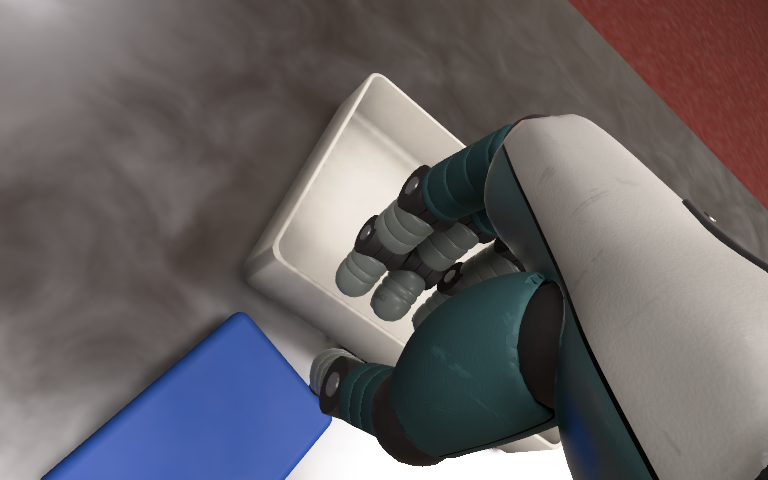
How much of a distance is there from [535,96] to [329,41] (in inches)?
9.10

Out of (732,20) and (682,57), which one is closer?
(682,57)

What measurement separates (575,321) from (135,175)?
0.916ft

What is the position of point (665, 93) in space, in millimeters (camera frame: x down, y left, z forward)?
(-690, -1325, 2736)

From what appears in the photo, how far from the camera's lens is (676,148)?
0.70m

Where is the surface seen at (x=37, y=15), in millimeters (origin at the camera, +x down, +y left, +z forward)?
(-120, 185, 310)

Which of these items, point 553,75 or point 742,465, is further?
point 553,75

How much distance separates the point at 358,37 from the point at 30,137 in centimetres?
24.7

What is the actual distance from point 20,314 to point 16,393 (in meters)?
0.03

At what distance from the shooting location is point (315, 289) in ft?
0.98

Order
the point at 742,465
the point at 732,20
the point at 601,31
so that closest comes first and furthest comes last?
1. the point at 742,465
2. the point at 601,31
3. the point at 732,20

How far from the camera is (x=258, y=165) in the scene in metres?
0.36

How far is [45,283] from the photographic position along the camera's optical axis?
26.9 cm

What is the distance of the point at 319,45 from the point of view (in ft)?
1.38

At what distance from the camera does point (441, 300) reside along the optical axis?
0.21 meters

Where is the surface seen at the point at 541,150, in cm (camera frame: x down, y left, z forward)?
(-1.9, -3.3, 12.1)

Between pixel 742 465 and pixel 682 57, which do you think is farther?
pixel 682 57

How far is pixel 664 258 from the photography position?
8.6 centimetres

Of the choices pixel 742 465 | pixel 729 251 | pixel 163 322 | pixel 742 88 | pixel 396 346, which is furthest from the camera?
pixel 742 88

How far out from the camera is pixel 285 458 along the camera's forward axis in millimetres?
290

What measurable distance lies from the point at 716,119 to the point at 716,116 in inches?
0.97

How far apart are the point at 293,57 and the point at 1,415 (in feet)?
0.90

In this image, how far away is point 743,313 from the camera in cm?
7.4
